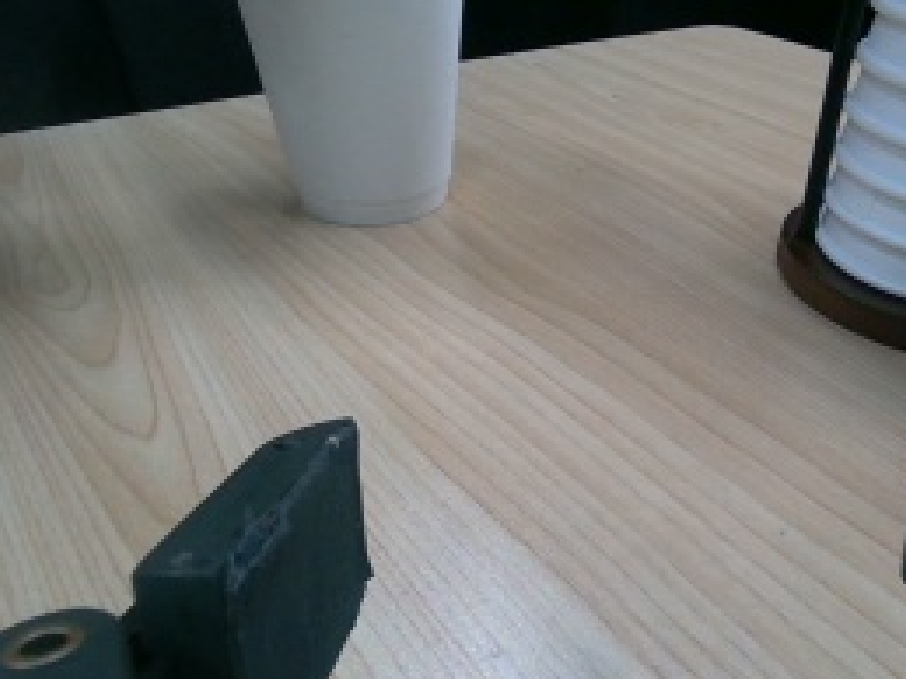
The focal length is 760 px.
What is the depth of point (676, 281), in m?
0.27
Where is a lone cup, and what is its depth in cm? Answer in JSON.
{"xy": [358, 85], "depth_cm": 25.5}
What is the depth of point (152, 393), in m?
0.21
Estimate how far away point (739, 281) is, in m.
0.27
